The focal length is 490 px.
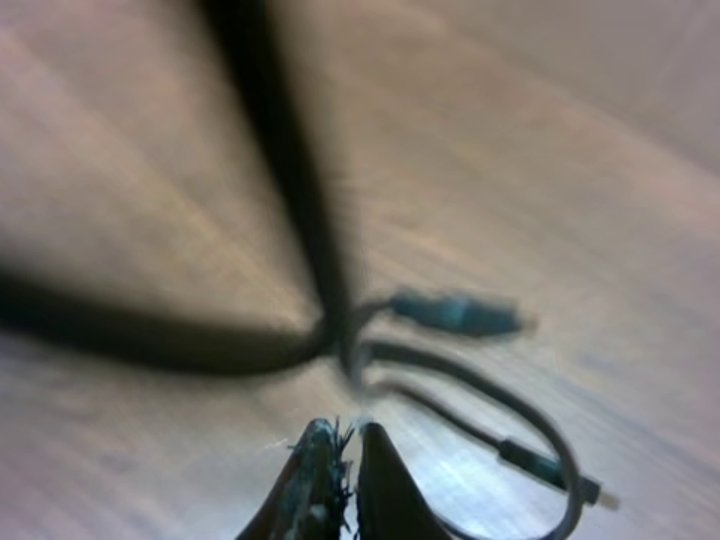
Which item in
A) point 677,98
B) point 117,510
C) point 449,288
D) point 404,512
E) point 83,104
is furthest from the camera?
point 83,104

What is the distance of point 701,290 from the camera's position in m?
0.40

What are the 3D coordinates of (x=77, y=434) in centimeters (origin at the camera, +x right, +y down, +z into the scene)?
(-19.8, 11.5, 33.7)

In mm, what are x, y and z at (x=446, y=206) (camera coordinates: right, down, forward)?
(77, -57, 435)

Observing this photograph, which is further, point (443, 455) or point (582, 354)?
point (582, 354)

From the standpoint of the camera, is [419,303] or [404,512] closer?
[404,512]

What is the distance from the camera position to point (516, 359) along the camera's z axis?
0.37 metres

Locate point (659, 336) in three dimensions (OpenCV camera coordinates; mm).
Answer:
(231, 52, 375)

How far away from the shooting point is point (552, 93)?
0.51 metres

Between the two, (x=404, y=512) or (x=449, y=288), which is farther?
(x=449, y=288)

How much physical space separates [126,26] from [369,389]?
0.51m

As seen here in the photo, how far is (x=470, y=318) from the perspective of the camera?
38.1 centimetres

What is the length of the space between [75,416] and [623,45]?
564 millimetres

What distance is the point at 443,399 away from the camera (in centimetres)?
35.1

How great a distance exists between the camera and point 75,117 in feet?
1.60

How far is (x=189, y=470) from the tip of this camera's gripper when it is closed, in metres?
0.28

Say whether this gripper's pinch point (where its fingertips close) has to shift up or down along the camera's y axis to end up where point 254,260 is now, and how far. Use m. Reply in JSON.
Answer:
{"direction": "up", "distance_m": 0.043}

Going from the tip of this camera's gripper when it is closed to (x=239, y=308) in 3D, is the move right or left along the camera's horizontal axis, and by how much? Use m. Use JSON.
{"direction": "left", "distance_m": 0.095}

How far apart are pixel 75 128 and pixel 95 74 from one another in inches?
3.15

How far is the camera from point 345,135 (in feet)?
1.56

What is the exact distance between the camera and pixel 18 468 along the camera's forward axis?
326 mm

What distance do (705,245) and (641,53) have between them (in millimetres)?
188

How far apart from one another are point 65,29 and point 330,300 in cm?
47.4

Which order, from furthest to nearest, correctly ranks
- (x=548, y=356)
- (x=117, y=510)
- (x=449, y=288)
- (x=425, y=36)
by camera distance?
(x=425, y=36)
(x=449, y=288)
(x=548, y=356)
(x=117, y=510)

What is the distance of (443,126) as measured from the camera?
1.581 ft

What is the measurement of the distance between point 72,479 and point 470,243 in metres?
0.34

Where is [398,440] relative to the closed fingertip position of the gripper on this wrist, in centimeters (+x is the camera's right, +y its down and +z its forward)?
(2.7, 8.3, 24.2)
